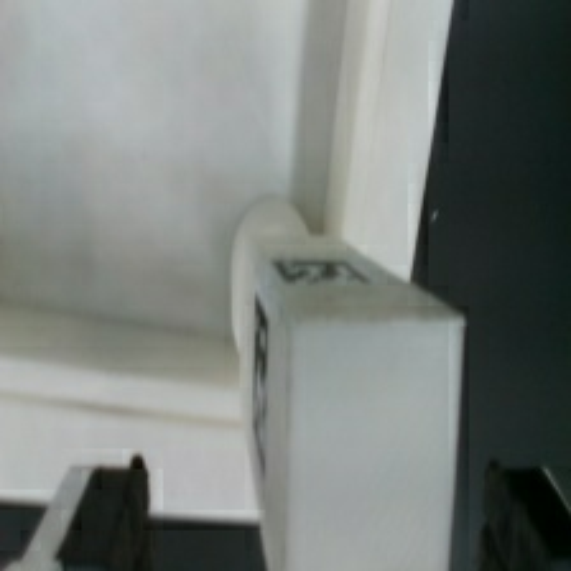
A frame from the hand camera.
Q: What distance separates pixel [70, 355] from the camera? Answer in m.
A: 0.133m.
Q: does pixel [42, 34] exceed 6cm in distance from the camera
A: yep
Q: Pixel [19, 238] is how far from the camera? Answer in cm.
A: Close to 14.5cm.
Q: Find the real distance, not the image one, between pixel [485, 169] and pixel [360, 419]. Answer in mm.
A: It comes to 134mm.
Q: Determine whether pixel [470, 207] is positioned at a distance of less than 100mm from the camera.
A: nope
